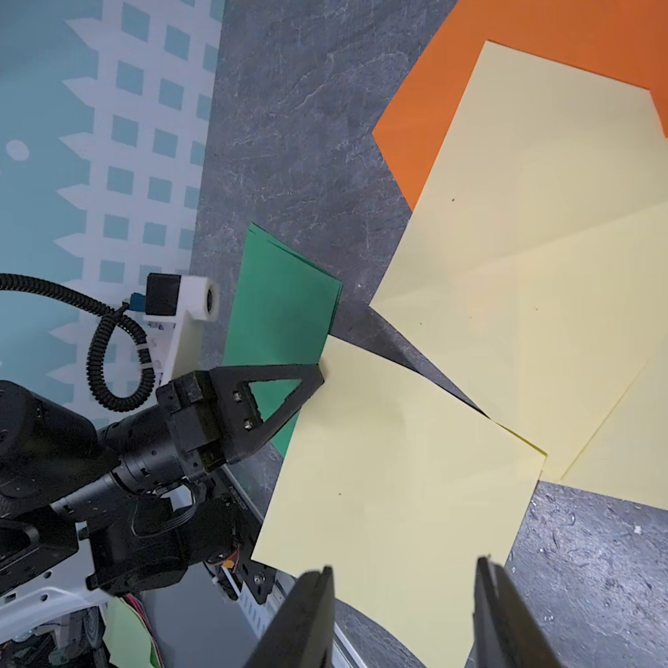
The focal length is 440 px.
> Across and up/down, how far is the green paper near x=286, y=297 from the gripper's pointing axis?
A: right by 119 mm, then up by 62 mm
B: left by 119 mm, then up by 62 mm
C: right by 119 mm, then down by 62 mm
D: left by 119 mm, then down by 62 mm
D
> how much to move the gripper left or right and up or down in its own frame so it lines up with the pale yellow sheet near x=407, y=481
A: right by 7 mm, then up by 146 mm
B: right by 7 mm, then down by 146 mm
B
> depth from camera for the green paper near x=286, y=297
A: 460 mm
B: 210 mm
A
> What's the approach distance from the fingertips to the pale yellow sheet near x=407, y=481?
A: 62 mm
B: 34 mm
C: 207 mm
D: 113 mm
C
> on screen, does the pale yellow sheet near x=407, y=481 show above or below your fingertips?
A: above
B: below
A
